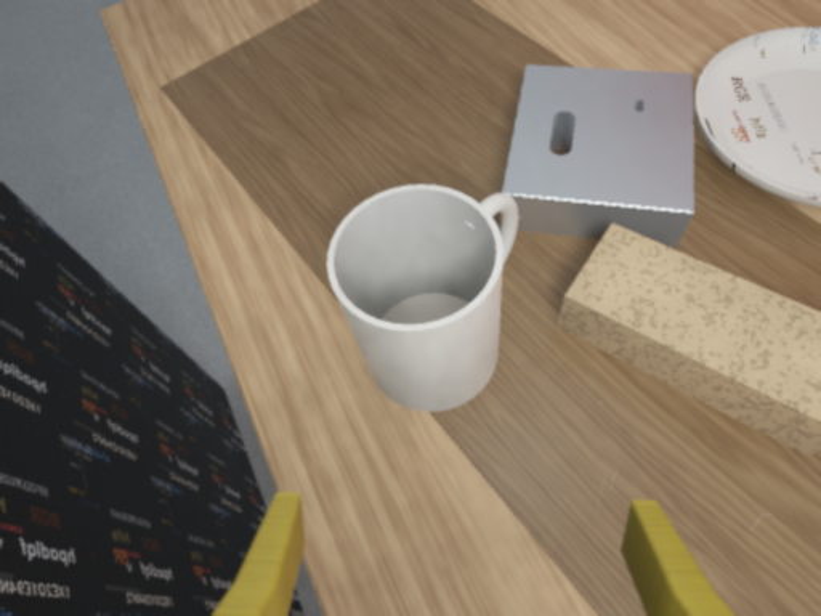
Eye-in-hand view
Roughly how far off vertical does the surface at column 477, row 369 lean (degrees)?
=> 0
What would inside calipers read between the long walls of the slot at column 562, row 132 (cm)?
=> 1.5
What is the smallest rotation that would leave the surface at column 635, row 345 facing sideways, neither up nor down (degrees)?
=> 0
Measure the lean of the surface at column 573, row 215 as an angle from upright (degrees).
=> 0
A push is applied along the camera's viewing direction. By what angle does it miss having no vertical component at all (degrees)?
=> 60
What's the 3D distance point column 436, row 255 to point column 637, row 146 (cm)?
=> 16.1
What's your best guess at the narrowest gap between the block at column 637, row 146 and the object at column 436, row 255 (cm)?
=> 3.6
